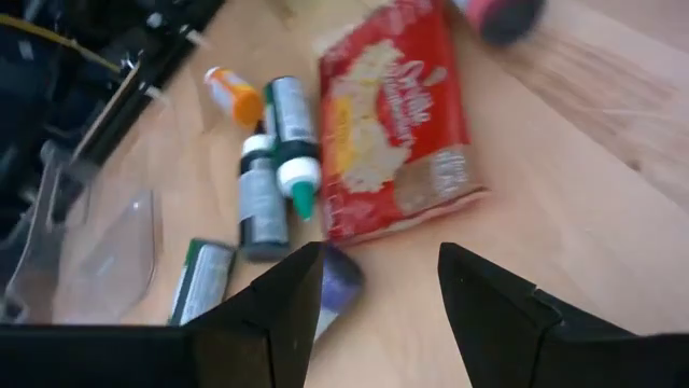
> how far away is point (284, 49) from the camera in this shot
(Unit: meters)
~0.344m
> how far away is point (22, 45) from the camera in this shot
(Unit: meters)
~2.483m
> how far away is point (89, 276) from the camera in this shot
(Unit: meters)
~0.466m
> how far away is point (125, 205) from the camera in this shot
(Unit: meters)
~0.469m
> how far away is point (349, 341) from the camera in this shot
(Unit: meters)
~0.198m
